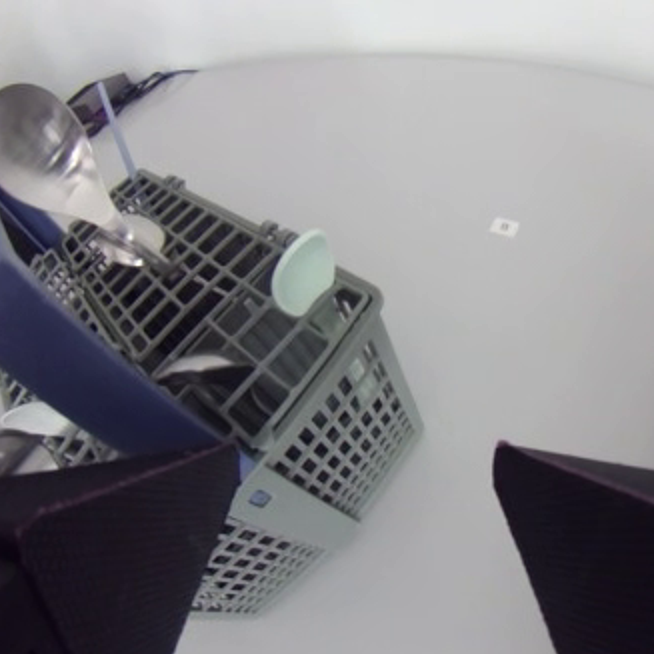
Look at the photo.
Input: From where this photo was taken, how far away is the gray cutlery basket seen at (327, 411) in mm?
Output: 161 mm
